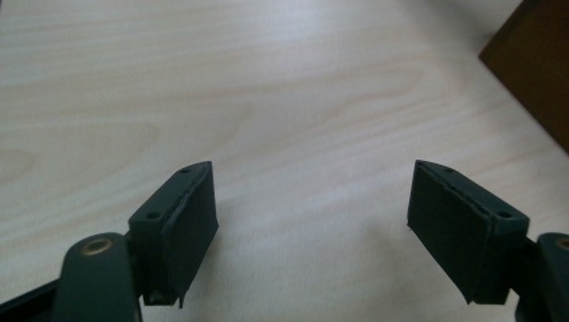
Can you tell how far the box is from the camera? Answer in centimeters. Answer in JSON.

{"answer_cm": 14.3}

